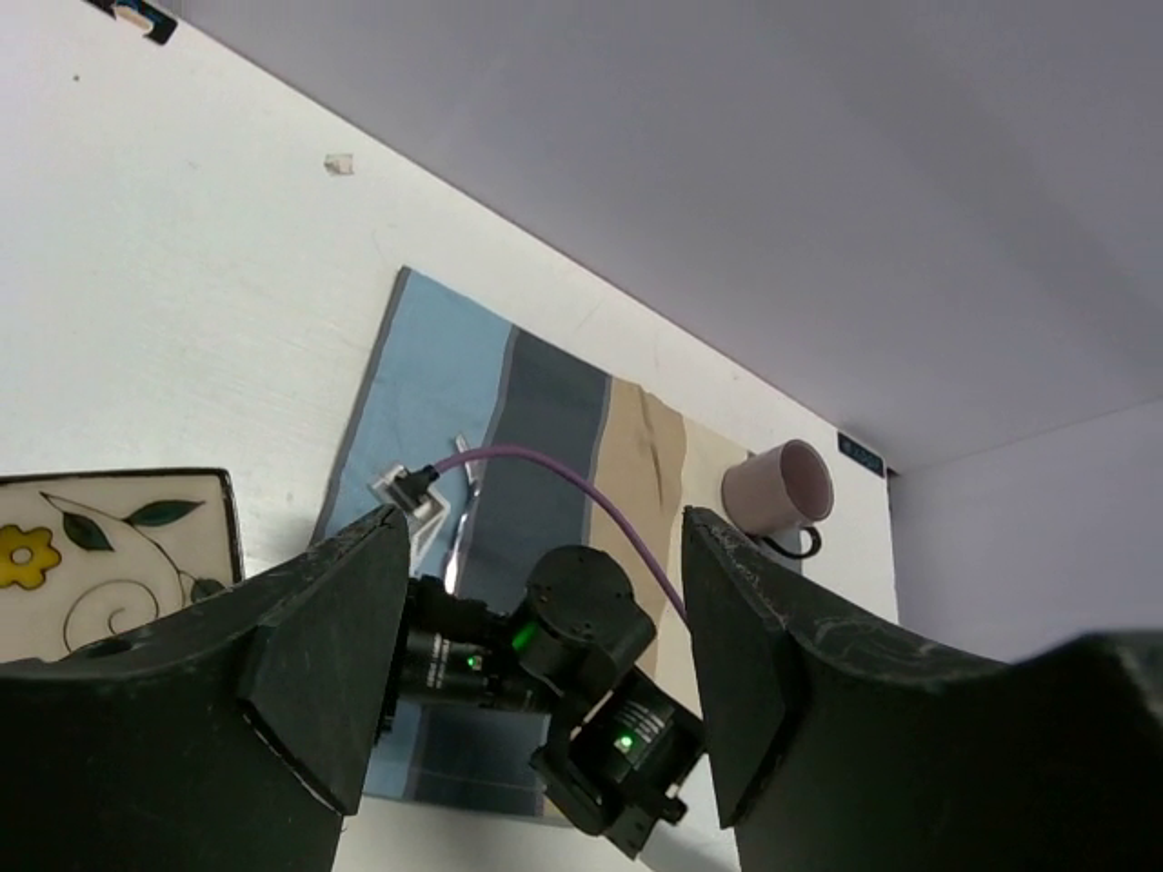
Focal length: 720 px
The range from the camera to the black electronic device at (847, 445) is 98 centimeters.
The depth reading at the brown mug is 77 centimeters.
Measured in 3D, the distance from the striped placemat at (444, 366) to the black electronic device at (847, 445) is 62 centimeters.
